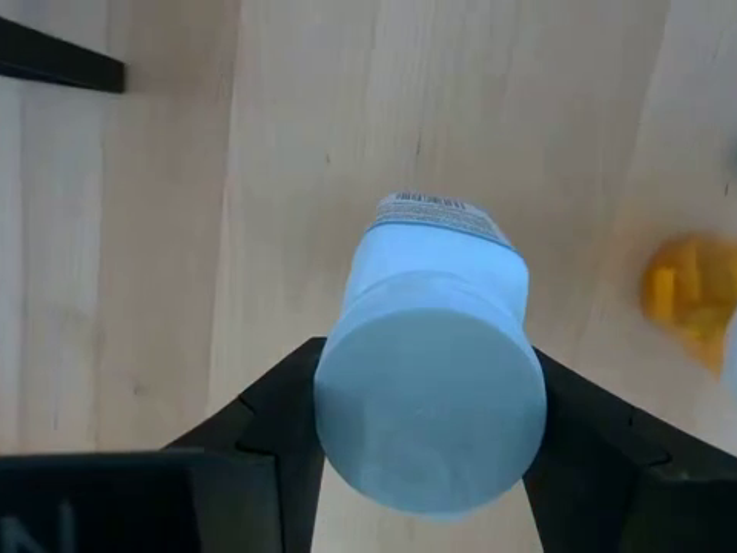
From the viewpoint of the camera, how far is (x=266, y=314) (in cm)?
19.3

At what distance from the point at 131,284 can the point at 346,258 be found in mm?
87

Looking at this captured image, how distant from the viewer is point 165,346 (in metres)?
0.20

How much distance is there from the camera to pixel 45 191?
0.19 metres

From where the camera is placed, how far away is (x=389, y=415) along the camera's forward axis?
3.17 inches

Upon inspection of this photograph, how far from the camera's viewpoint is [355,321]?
79mm

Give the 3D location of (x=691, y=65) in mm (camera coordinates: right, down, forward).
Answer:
(105, -68, 157)

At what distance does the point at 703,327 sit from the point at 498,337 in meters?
0.10

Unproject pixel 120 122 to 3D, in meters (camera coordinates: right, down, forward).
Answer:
(-0.091, -0.056, 0.183)

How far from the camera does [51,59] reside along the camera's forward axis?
0.478 feet

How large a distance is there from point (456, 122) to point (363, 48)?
4.0cm

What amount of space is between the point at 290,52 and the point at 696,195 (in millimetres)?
147

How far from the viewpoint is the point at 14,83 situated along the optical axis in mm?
184

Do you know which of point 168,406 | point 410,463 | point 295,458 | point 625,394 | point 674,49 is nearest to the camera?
point 295,458

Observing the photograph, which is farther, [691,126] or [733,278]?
[691,126]

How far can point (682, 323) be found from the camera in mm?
155

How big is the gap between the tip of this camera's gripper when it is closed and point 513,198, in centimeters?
8.8

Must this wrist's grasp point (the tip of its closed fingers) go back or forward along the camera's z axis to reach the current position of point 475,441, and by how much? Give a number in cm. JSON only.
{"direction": "back", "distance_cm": 2.9}

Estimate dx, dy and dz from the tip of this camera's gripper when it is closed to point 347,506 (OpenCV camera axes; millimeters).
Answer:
(-21, 77, 99)

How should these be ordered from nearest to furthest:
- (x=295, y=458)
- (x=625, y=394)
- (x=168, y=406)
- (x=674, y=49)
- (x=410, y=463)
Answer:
(x=295, y=458), (x=410, y=463), (x=674, y=49), (x=625, y=394), (x=168, y=406)

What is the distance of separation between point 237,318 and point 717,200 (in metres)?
0.18

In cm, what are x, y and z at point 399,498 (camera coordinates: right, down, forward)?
(0.5, 3.8, 8.4)

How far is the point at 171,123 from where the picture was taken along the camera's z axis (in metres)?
0.18

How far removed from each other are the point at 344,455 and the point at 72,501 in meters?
0.05

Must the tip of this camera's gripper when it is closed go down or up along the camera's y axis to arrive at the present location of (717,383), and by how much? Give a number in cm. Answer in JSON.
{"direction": "down", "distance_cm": 2.0}

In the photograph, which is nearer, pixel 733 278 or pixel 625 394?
pixel 733 278

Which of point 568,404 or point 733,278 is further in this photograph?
point 733,278
